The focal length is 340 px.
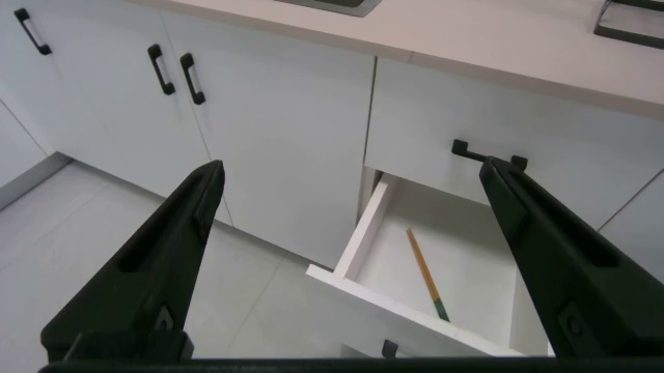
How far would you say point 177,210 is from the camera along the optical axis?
0.325 ft

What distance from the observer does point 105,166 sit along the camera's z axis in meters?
1.088

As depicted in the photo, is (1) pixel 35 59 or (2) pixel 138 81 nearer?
(2) pixel 138 81

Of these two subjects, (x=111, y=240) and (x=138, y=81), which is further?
(x=111, y=240)

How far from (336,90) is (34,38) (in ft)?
2.478

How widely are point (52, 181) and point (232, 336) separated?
2.932ft

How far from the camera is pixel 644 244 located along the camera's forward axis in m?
0.496

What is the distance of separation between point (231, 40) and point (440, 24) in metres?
0.324

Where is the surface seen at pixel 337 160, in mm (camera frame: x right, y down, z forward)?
(12, -59, 631)

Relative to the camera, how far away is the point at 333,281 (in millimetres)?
464

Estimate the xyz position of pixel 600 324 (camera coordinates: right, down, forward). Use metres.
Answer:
(0.058, 0.029, 0.073)

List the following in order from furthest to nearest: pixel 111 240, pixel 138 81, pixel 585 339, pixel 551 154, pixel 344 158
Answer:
pixel 111 240, pixel 138 81, pixel 344 158, pixel 551 154, pixel 585 339

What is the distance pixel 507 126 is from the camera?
459 mm

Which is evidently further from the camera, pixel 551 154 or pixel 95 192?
pixel 95 192

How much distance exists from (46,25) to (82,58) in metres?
0.088

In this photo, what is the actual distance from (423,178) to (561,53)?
25.4 cm

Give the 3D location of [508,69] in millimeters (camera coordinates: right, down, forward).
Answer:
(209, -144, 396)

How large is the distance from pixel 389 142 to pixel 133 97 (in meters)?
0.603

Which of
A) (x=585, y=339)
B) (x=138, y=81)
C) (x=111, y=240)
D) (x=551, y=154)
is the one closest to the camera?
(x=585, y=339)

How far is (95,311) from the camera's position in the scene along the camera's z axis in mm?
68

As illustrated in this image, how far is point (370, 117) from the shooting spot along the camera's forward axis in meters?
0.540

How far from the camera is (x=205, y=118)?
27.93 inches

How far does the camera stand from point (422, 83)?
46.3 cm
